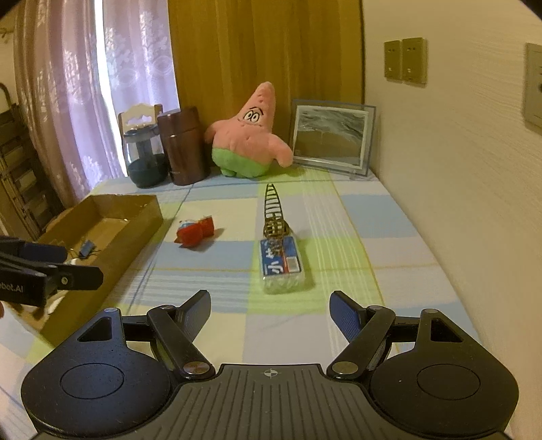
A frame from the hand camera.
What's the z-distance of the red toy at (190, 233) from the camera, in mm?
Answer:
Roughly 394 millimetres.
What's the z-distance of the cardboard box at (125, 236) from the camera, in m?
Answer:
0.372 metres or so.
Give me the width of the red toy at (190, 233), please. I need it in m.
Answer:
Approximately 0.042 metres.
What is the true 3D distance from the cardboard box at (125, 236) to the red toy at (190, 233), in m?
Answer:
That's roughly 0.115 metres.
